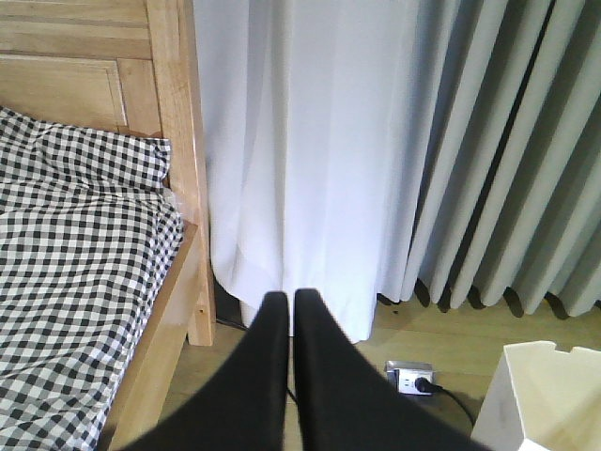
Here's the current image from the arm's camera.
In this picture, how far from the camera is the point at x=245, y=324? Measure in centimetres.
The camera is 128.4 centimetres from the point at x=245, y=324.
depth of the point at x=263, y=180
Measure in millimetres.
I'd estimate 1019 millimetres.
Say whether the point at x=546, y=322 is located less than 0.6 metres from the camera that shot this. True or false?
False.
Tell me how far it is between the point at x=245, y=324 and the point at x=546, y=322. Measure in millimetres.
877 millimetres
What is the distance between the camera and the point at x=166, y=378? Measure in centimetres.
About 83.9 centimetres from the camera.
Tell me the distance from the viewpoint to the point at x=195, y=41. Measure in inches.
Close to 33.6 inches.
